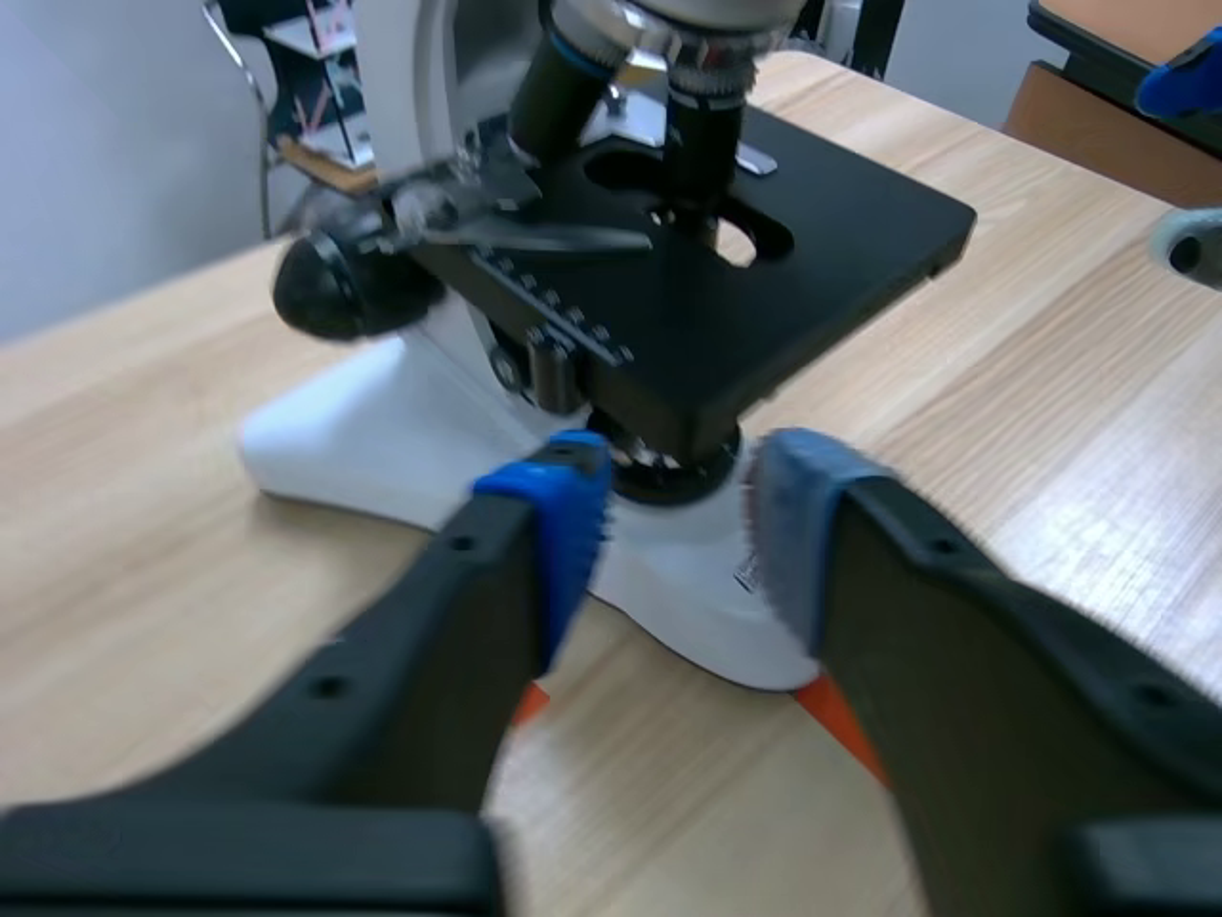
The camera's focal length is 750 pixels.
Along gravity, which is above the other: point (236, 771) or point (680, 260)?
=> Point (236, 771) is higher.
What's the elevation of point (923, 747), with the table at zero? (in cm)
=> Its height is 20.8 centimetres.
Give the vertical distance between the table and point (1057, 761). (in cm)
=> Its height is 23.2 centimetres.
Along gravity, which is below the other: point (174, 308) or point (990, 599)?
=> Point (174, 308) is lower.
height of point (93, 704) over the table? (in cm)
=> It's 0.0 centimetres up.
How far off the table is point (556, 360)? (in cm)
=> It's 18.1 centimetres up.
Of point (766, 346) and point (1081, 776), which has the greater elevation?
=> It's point (1081, 776).
